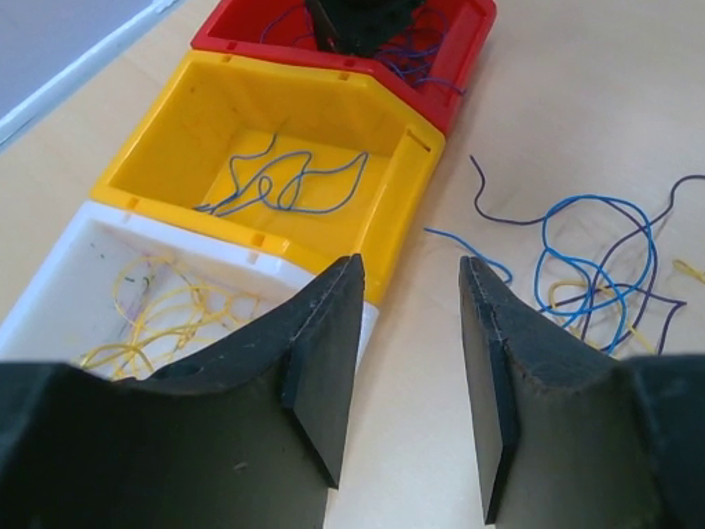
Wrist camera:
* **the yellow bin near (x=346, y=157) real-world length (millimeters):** 179
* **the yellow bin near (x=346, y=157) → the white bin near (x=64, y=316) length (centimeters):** 19.7
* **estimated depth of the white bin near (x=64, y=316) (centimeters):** 30.7
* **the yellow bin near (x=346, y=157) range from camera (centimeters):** 38.7
